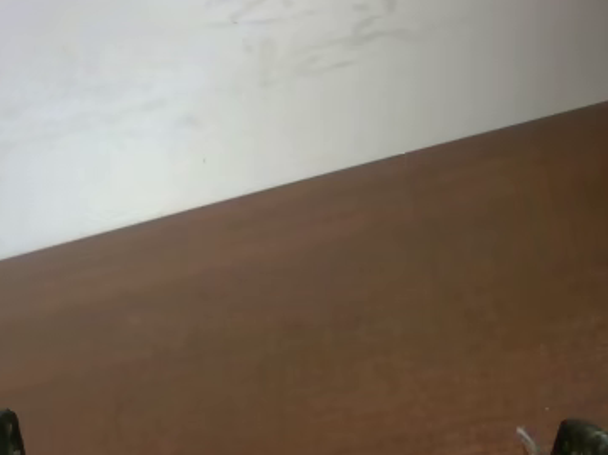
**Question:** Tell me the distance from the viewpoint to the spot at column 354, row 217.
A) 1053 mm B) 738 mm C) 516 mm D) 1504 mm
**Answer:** C)

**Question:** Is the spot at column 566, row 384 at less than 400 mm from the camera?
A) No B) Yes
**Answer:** B)

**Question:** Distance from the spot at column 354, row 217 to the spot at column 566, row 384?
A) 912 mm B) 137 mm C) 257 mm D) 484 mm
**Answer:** C)

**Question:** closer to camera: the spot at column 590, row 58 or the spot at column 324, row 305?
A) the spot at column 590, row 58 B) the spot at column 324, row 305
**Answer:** B)

